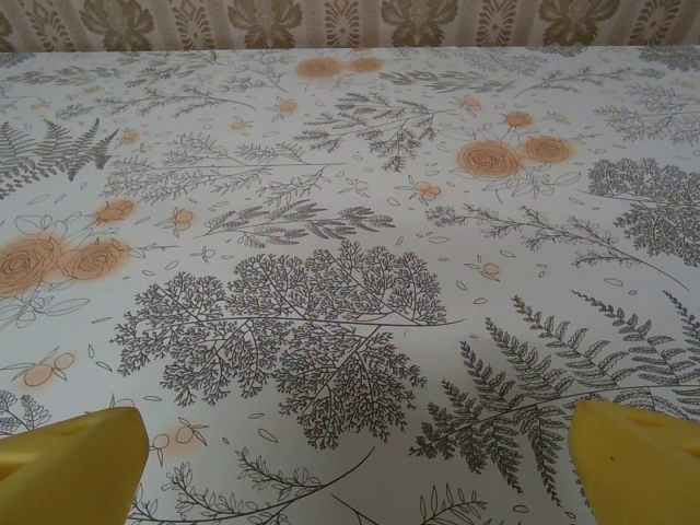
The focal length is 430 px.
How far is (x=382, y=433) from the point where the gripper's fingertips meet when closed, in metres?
0.079

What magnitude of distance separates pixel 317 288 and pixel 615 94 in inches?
11.15

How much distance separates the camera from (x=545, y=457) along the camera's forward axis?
0.517 ft

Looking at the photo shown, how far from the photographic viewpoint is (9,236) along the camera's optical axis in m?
0.246

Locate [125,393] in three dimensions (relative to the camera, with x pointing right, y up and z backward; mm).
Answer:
(-97, -56, -180)

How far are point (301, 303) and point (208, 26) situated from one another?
0.331 metres

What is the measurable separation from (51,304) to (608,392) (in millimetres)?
261

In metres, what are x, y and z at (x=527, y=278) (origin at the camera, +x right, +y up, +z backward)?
(0.087, -0.008, -0.212)

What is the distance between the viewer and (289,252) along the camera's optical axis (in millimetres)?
230

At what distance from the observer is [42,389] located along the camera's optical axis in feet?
0.598

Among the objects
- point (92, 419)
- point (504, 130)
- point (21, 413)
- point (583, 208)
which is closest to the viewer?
point (92, 419)

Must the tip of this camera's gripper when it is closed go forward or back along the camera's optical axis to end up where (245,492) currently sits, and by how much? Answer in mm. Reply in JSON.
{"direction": "forward", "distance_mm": 60}

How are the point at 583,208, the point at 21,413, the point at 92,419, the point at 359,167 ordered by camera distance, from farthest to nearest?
the point at 359,167
the point at 583,208
the point at 21,413
the point at 92,419

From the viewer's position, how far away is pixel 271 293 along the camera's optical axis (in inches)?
8.35

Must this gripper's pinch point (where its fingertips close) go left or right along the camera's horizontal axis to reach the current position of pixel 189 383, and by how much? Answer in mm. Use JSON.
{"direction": "left", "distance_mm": 71}

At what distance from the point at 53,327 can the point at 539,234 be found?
0.827ft

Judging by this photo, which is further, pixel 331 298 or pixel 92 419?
pixel 331 298

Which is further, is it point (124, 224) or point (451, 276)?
point (124, 224)

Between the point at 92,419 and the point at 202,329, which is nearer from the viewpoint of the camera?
the point at 92,419

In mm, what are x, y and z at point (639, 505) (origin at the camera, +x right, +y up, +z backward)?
(49, -42, -73)

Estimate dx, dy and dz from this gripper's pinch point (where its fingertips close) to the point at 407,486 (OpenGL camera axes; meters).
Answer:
(0.018, -0.045, -0.060)

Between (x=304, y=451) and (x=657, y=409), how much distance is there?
0.140 meters

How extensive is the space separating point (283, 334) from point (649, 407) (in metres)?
0.154

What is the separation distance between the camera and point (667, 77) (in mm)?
339

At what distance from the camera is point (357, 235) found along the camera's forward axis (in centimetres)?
23.6

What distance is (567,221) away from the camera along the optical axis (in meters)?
0.238

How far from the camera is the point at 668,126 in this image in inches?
11.58
